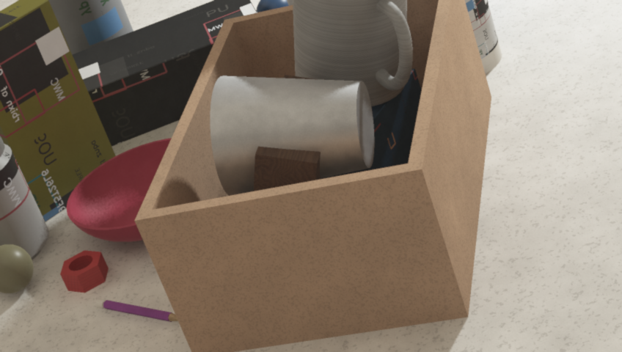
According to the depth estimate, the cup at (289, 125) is 1025 mm from the camera.
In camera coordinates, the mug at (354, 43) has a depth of 1088 mm.
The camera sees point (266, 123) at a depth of 1027 mm.
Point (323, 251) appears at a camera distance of 986 mm.
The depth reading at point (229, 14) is 1410 mm.
